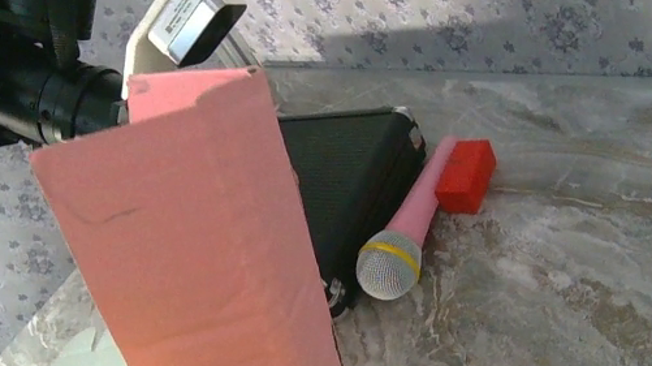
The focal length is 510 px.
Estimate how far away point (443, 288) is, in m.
0.41
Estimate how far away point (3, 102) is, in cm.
30.1
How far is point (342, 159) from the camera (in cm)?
46.8
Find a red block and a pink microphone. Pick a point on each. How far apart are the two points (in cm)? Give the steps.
Red block: at (470, 167), depth ≈ 42.9 cm
Pink microphone: at (389, 258), depth ≈ 39.6 cm
Offset in the image plane ≈ 10.8 cm
Depth offset = 42.9 - 39.6 = 3.3 cm
Distance = sqrt(offset in the image plane^2 + depth offset^2) = sqrt(10.8^2 + 3.3^2) = 11.3 cm
